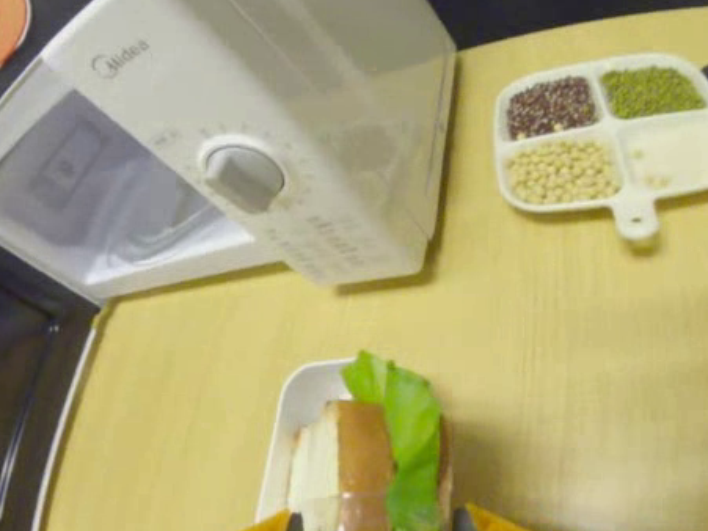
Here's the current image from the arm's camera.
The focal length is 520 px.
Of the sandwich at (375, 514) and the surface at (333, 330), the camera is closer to the sandwich at (375, 514).
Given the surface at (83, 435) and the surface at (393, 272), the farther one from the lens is the surface at (83, 435).
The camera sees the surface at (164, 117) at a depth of 20.7 centimeters.
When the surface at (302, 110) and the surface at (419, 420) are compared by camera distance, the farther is the surface at (302, 110).
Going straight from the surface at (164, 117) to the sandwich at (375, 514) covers 19.8 centimeters.
